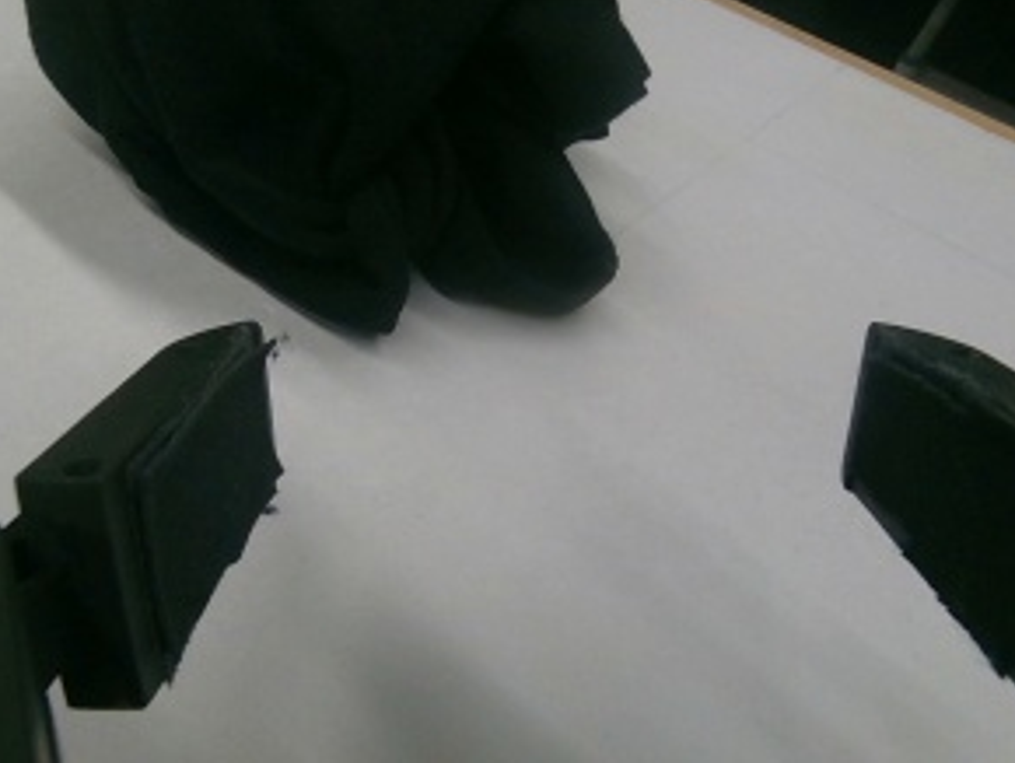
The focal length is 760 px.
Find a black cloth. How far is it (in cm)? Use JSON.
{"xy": [337, 78], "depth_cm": 15.9}
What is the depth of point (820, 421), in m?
0.20
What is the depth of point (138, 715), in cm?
11.3
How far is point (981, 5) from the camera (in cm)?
141.8
